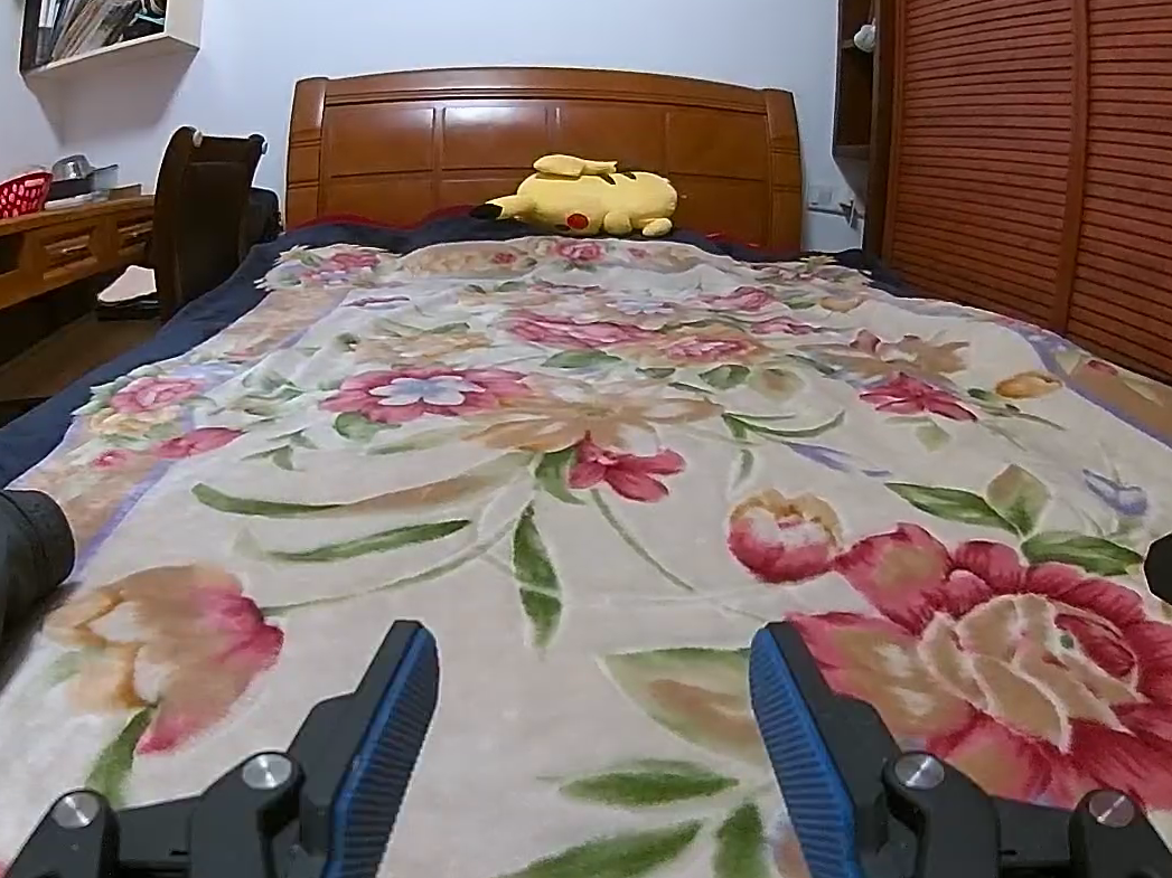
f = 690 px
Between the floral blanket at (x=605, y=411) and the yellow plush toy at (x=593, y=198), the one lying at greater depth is the yellow plush toy.
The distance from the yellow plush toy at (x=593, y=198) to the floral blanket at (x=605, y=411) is 113 centimetres.
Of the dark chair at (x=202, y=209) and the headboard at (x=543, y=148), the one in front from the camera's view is the dark chair.
